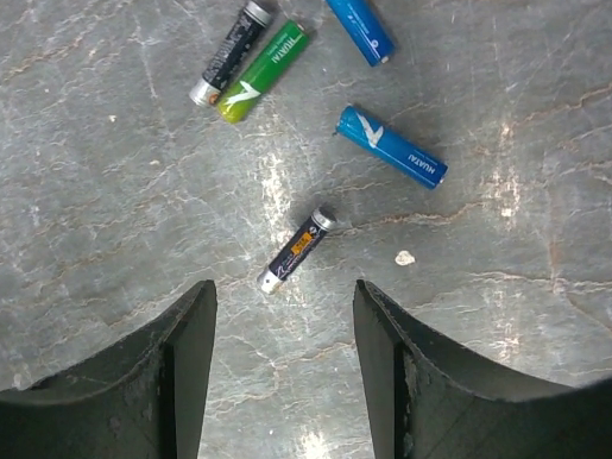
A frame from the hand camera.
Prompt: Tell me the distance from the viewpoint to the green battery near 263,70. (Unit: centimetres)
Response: around 17 cm

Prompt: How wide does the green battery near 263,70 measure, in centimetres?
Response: around 1 cm

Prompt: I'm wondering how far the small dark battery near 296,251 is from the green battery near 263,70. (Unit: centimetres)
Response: around 7 cm

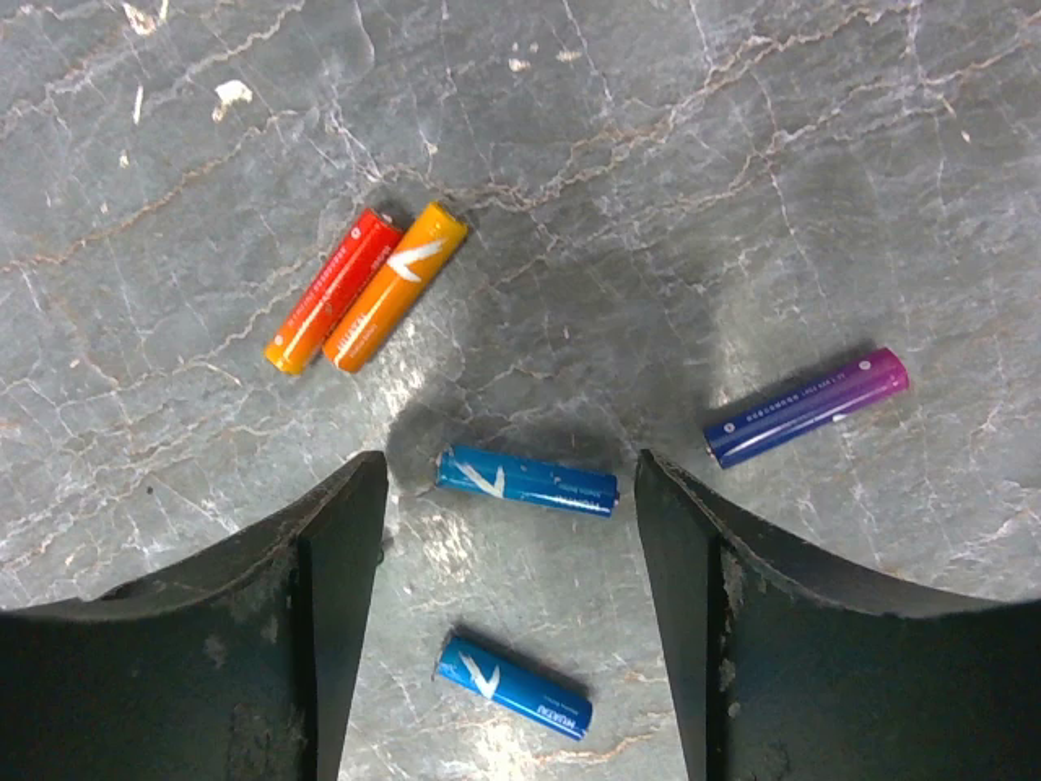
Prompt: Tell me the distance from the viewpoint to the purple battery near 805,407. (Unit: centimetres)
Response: around 14 cm

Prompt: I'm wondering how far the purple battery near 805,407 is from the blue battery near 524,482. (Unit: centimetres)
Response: around 6 cm

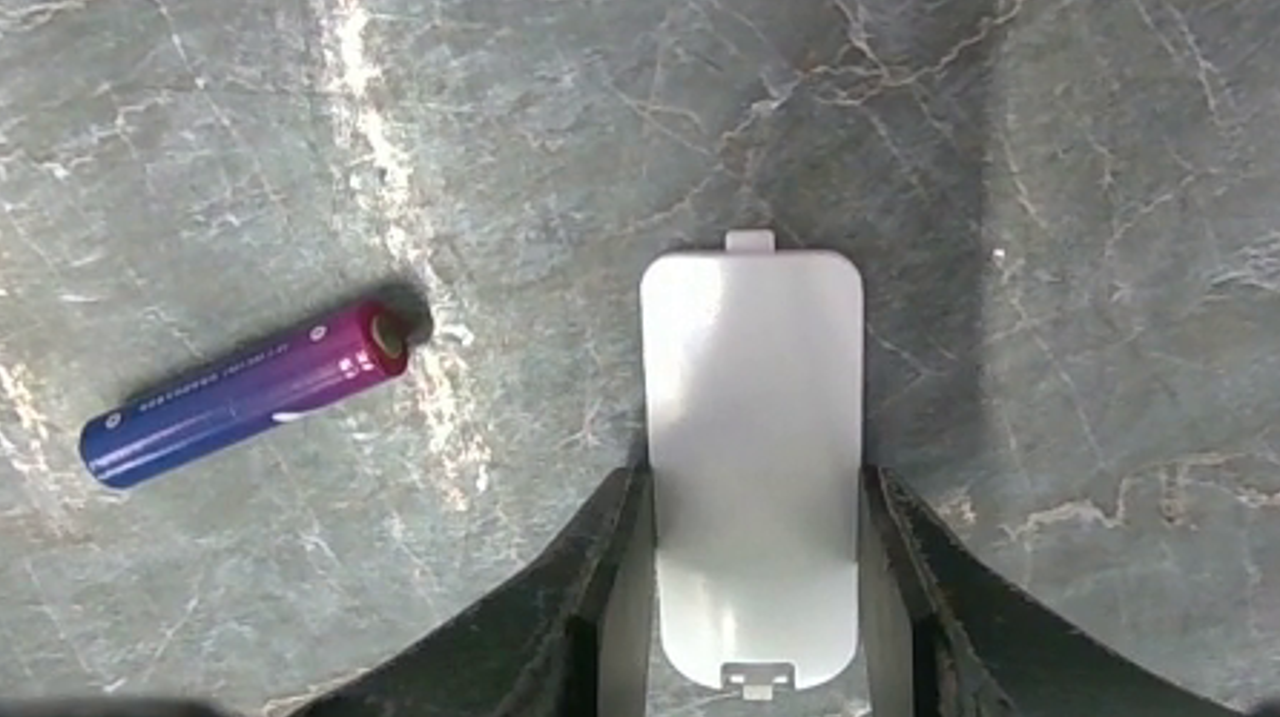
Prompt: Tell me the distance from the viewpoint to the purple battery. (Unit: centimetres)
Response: around 14 cm

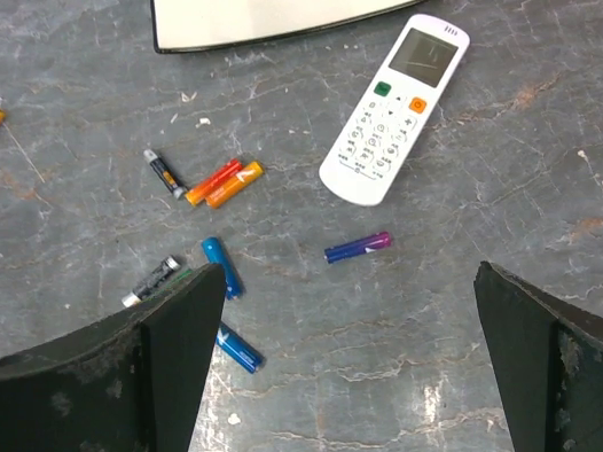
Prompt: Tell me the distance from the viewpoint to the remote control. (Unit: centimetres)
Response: around 29 cm

